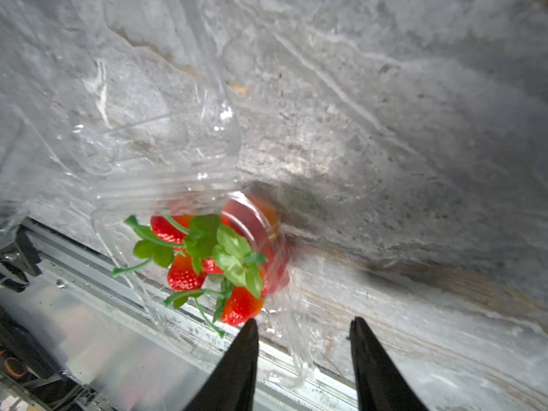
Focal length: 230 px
how should the end effector move to reach the small red strawberry located at (164, 230), relative to itself
In meters, please. A rough figure will do. Number only. Count right and up and forward as positive.
-0.07, 0.02, 0.03
